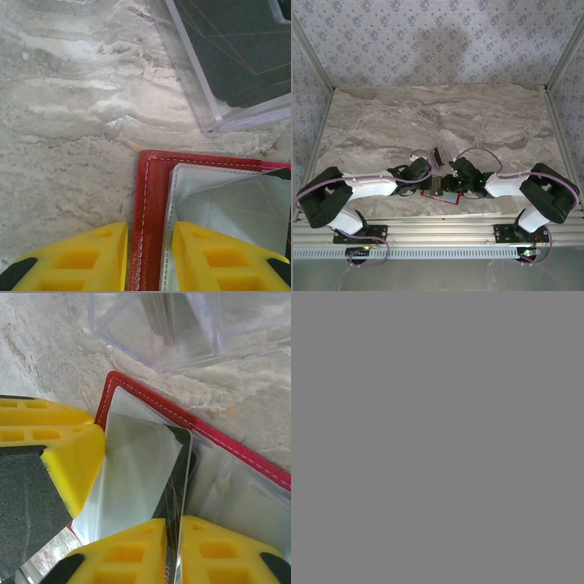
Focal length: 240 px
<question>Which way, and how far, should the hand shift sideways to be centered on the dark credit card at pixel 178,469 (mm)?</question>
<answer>Right: 2 millimetres.</answer>
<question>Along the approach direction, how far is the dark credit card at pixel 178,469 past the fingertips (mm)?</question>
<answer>9 millimetres.</answer>
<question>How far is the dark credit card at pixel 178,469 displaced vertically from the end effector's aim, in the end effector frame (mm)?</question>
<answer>Up: 22 millimetres.</answer>
